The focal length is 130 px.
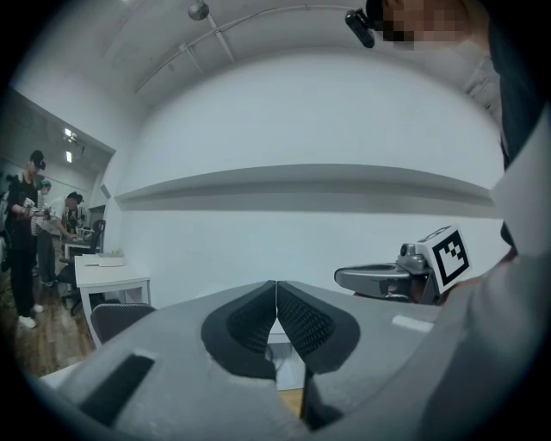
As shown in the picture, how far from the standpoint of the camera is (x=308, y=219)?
614 millimetres

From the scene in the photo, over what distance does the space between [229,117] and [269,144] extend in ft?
1.313

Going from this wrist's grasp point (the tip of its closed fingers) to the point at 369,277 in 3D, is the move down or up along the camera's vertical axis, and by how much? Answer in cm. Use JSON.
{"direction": "down", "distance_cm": 2.4}

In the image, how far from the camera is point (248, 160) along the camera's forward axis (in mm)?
546

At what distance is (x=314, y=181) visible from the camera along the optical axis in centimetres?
63.1

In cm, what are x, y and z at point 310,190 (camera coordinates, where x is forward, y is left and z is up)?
(63.6, -17.3, 13.8)

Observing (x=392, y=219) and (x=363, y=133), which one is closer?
(x=363, y=133)

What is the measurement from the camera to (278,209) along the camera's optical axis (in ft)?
2.152

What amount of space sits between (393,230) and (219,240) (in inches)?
36.00

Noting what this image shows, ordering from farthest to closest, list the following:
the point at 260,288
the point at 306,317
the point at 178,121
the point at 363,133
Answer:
the point at 178,121 → the point at 363,133 → the point at 260,288 → the point at 306,317

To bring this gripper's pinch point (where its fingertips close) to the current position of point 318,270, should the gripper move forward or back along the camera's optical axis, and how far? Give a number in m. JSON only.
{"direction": "forward", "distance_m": 0.452}

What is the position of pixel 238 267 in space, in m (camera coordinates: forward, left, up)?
(0.649, 0.196, -0.261)

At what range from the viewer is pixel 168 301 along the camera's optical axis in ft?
2.393

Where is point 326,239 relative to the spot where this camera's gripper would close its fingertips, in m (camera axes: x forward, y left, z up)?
(0.469, -0.228, -0.044)

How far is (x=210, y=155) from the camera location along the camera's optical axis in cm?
61.8

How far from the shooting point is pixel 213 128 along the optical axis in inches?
26.39

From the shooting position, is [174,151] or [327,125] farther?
[174,151]

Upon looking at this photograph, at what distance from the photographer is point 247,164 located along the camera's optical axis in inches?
21.35

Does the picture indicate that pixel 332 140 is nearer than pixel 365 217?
Yes

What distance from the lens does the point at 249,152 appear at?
554 millimetres

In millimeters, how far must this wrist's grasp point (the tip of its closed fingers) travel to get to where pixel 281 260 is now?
521

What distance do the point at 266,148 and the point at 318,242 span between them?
48.8 cm

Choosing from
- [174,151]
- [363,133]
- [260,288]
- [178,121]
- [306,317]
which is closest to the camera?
[306,317]

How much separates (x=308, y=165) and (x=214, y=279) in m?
0.763

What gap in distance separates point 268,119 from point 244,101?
0.310 m

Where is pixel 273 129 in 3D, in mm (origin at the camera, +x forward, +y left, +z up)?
(549, 13, 422)

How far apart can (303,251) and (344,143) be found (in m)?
0.505
